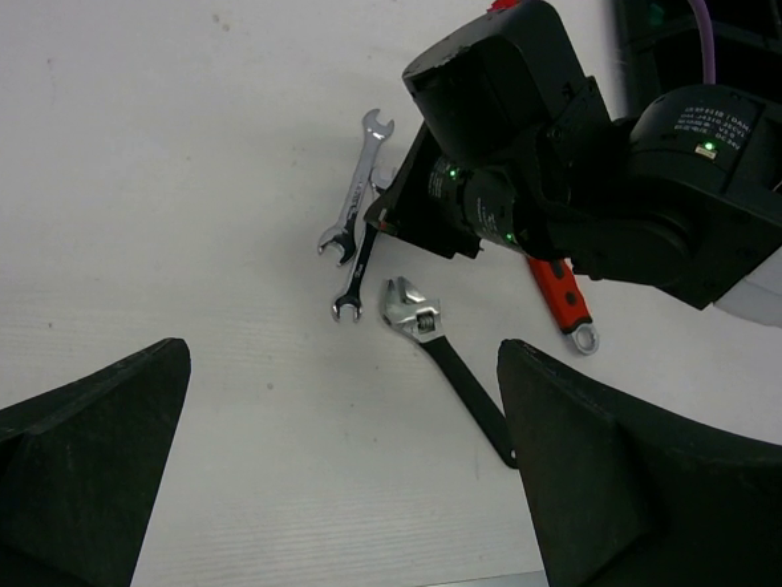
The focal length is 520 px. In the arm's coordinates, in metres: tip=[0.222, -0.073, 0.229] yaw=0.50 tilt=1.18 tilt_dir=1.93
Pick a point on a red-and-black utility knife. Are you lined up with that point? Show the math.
Red-and-black utility knife: at (555, 279)
Spot straight below the gripper: (247, 402)
Error right in the picture ~ 0.273 m
Error up in the picture ~ 0.114 m
Picture right, in the arm's axes = (cos(yaw), sin(yaw)) = (cos(0.50), sin(0.50)) = (0.878, 0.479)
Picture up, in the arm's axes = (-sin(yaw), cos(yaw)) = (-0.479, 0.878)
Move = error right * picture right + error up * picture up = 0.273 * (0.878, 0.479) + 0.114 * (-0.479, 0.878) = (0.185, 0.231) m
Target = tip + move = (0.222, -0.073) + (0.185, 0.231) = (0.407, 0.158) m
Distance to move = sqrt(0.185**2 + 0.231**2) = 0.296 m
Lined up (within 0.02 m)? 0.296 >= 0.02, so no
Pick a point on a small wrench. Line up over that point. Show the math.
Small wrench: at (340, 233)
Spot straight below the gripper: (247, 402)
Error right in the picture ~ 0.069 m
Error up in the picture ~ 0.138 m
Picture right, in the arm's axes = (cos(yaw), sin(yaw)) = (cos(0.50), sin(0.50)) = (0.878, 0.479)
Picture up, in the arm's axes = (-sin(yaw), cos(yaw)) = (-0.479, 0.878)
Move = error right * picture right + error up * picture up = 0.069 * (0.878, 0.479) + 0.138 * (-0.479, 0.878) = (-0.006, 0.154) m
Target = tip + move = (0.222, -0.073) + (-0.006, 0.154) = (0.216, 0.081) m
Distance to move = sqrt((-0.006)**2 + 0.154**2) = 0.154 m
Lined up before the move (within 0.02 m)? 0.154 >= 0.02, so no
